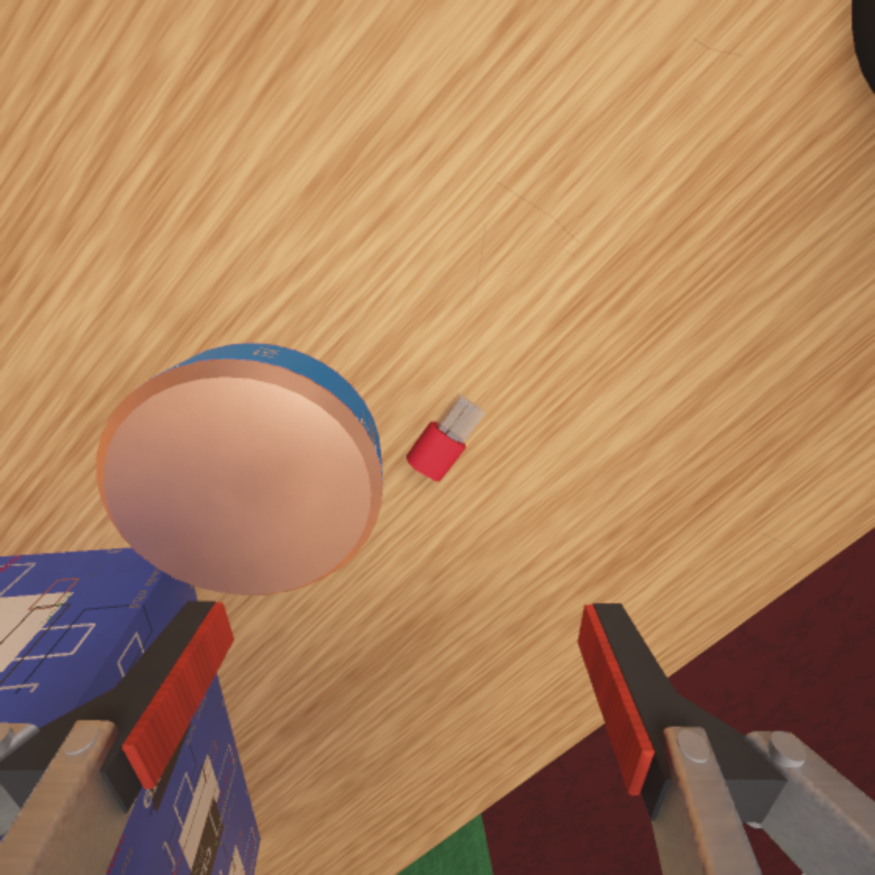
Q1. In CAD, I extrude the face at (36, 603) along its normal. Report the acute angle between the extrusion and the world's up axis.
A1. About 90°.

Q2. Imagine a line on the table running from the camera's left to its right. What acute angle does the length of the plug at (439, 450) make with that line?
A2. About 55°.

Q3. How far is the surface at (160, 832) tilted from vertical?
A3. About 0°.

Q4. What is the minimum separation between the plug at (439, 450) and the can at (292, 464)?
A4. About 1.0 cm.

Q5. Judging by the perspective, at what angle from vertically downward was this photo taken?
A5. About 25°.

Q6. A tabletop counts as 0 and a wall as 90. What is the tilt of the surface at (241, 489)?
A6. About 0°.

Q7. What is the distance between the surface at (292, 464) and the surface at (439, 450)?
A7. About 5.4 cm.

